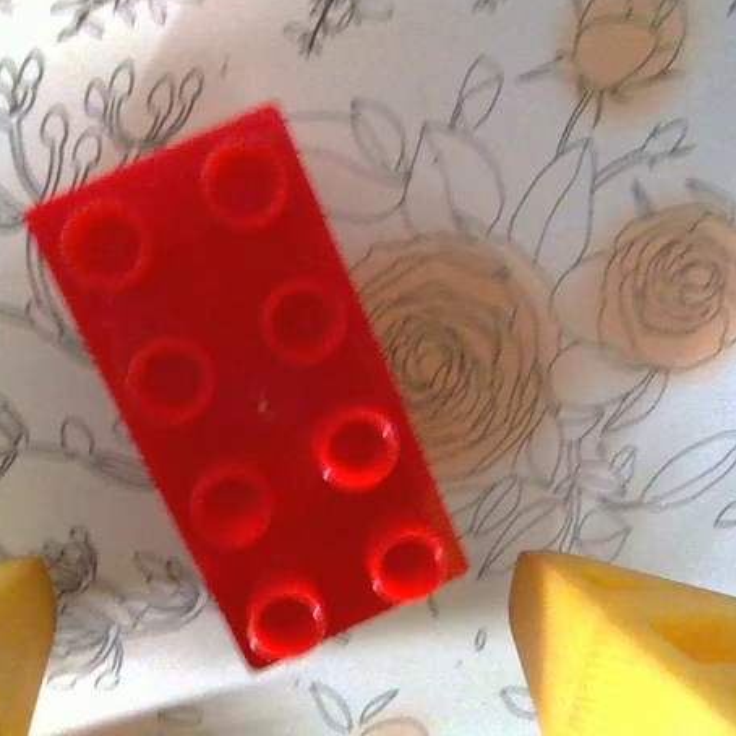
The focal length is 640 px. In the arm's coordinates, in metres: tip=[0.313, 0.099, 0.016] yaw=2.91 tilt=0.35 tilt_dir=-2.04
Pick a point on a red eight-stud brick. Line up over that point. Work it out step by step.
Red eight-stud brick: at (247, 380)
Where the gripper would land: (283, 587)
Offset right in the picture ~ -0.005 m
Offset up in the picture ~ 0.034 m
Picture right, in the arm's axes = (cos(yaw), sin(yaw)) = (cos(2.91), sin(2.91)) = (-0.973, 0.230)
Picture up, in the arm's axes = (-sin(yaw), cos(yaw)) = (-0.230, -0.973)
Move = offset right * picture right + offset up * picture up = -0.005 * (-0.973, 0.230) + 0.034 * (-0.230, -0.973) = (-0.003, -0.034) m
Goal = tip + move = (0.313, 0.099) + (-0.003, -0.034) = (0.310, 0.065) m
Length of the move = sqrt((-0.003)**2 + (-0.034)**2) = 0.034 m
Lined up before moving (within 0.02 m)? 0.034 >= 0.02, so no
